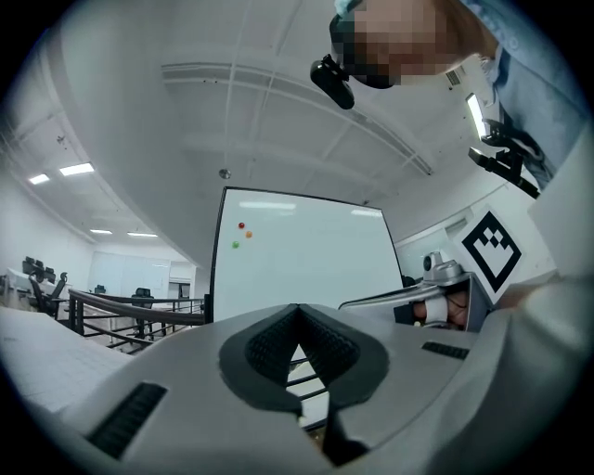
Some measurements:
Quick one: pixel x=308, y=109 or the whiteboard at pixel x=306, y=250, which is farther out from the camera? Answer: pixel x=308, y=109
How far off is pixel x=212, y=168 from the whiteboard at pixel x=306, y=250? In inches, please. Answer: 109.0 in
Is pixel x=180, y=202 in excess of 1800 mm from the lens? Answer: yep
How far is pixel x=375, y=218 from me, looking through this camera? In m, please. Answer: 0.994 m
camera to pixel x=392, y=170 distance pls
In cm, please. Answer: 275.7 cm
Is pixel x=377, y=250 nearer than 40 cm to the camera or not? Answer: nope
